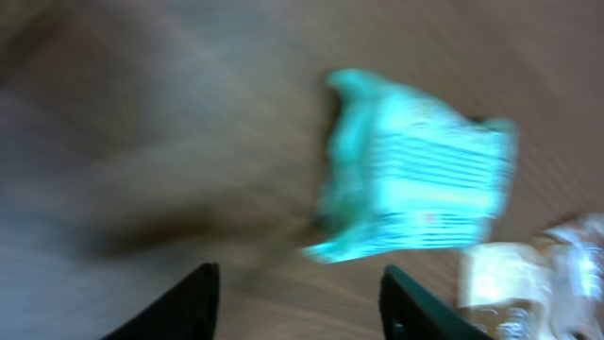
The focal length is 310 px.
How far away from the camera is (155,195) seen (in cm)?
10.3

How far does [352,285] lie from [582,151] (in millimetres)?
279

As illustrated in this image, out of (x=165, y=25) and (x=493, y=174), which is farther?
(x=493, y=174)

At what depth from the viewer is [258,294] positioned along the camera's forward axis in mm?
134

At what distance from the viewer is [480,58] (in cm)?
17.4

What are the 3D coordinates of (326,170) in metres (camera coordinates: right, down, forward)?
(0.012, 0.001, 0.137)

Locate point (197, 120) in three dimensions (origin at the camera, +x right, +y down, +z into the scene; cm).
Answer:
(-3.4, -1.6, 10.4)

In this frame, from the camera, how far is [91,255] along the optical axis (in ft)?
0.32

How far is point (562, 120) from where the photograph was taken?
0.811 feet

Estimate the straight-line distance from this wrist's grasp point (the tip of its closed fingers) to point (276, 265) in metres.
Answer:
0.04

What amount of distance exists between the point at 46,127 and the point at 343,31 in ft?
0.35

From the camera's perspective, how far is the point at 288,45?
0.372 ft

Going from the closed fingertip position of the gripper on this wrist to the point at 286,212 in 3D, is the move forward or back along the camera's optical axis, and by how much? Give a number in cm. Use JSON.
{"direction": "forward", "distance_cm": 3.6}

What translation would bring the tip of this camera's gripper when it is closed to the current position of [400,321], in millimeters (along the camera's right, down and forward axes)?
(26, 4, -18)

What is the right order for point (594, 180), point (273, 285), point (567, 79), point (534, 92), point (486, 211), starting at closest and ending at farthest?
point (273, 285), point (486, 211), point (534, 92), point (567, 79), point (594, 180)

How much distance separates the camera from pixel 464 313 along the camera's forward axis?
0.24m

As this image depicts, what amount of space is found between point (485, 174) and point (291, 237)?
0.10 m

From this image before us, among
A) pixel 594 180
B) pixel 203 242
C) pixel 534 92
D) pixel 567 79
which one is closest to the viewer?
pixel 203 242

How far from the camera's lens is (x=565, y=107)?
245 mm

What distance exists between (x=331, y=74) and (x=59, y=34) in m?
0.09

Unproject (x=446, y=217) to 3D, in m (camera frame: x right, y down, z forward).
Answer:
(0.069, 0.023, 0.142)

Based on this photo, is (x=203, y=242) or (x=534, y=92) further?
(x=534, y=92)

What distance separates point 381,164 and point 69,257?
0.11 m

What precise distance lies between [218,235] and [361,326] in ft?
0.37

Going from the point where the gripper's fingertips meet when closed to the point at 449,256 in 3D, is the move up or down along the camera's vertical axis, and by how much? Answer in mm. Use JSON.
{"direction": "down", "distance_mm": 25}

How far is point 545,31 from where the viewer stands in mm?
203

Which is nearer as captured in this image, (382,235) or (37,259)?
(37,259)
